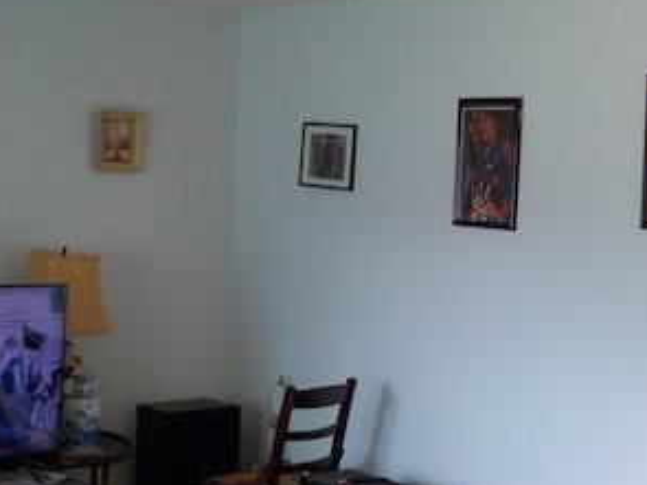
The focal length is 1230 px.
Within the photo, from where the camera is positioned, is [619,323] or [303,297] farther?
[303,297]

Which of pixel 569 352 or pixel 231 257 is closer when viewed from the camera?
pixel 569 352

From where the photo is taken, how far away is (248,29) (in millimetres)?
5495

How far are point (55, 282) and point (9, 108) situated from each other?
28.2 inches

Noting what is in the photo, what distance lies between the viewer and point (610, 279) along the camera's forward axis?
390 centimetres

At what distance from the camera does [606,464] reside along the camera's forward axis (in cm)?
389

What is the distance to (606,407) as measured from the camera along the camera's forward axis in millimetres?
3899

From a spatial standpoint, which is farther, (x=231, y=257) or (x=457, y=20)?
(x=231, y=257)

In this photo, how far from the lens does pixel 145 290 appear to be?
5304mm

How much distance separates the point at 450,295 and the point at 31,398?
1.55 m

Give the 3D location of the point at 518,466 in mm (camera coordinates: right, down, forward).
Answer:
(674, 773, 4196)

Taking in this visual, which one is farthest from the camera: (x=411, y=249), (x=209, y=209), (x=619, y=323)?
(x=209, y=209)

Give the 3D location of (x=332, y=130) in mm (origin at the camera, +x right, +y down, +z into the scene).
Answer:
(39, -451, 5042)

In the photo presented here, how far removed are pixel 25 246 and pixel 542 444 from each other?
2.18 metres

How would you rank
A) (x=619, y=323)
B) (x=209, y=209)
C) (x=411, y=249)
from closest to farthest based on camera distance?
(x=619, y=323), (x=411, y=249), (x=209, y=209)

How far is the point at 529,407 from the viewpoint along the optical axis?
416cm

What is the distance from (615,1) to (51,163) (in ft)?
7.63

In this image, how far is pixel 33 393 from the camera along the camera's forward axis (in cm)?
451

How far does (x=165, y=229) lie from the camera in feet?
17.6

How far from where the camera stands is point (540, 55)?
13.6 feet

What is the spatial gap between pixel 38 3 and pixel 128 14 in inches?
15.3

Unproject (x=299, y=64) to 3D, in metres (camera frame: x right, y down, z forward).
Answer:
(-0.10, -0.74, 5.23)

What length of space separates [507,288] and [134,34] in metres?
1.98
